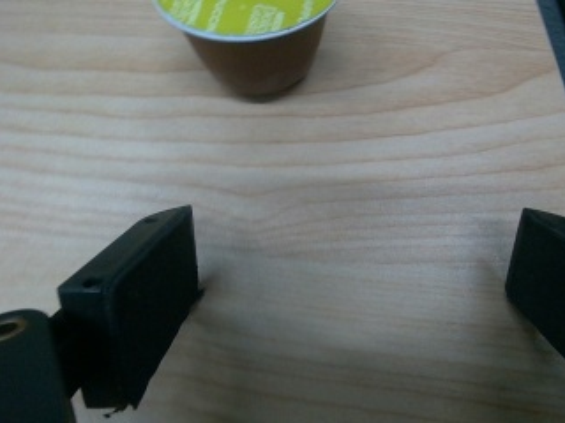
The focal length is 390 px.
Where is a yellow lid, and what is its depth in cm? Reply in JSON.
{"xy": [230, 20], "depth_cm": 9.7}
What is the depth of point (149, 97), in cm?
13.2
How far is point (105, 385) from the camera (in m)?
0.061
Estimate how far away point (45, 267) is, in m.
0.104
